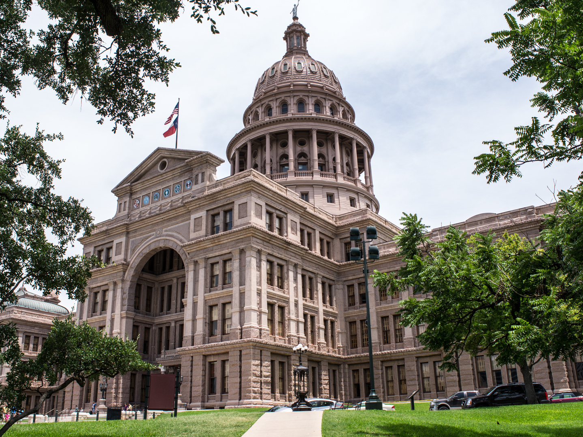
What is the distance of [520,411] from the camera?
19985mm

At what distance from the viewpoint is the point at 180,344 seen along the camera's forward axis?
47.2m

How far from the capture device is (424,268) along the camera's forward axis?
1660 cm

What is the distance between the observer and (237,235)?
133 feet

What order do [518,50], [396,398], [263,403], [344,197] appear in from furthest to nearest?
[344,197], [396,398], [263,403], [518,50]

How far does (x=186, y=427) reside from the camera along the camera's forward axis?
55.5 ft

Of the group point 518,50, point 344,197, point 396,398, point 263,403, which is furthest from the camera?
point 344,197

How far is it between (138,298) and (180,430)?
35.1m

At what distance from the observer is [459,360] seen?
137ft

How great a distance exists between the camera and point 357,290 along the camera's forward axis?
48.9m

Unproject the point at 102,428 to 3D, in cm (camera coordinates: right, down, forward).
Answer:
(-686, 761, 1884)

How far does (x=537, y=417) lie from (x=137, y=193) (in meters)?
42.1

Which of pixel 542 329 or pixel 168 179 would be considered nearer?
pixel 542 329

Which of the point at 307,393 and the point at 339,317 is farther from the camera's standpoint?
the point at 339,317

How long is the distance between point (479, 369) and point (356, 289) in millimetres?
12846

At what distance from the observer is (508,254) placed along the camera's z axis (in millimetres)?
15284

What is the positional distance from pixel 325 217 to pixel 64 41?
38.8 meters

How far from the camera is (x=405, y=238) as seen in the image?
20313 mm

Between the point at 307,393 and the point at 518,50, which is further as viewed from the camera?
the point at 307,393

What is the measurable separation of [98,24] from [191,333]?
31.2 metres

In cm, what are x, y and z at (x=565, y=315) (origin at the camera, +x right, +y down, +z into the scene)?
(626, 221, 1175)

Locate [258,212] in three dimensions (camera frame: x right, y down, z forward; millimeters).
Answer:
(-2688, -473, 41750)

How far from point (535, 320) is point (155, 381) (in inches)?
746
